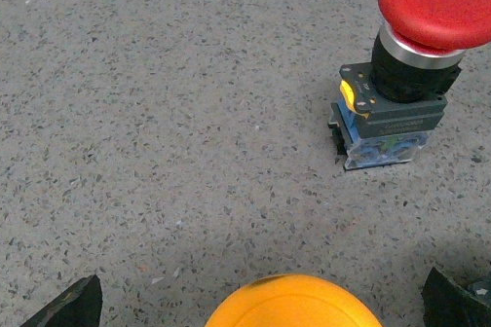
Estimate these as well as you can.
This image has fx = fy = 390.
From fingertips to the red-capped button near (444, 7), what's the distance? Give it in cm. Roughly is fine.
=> 10 cm.
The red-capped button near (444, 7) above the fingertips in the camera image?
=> Yes.
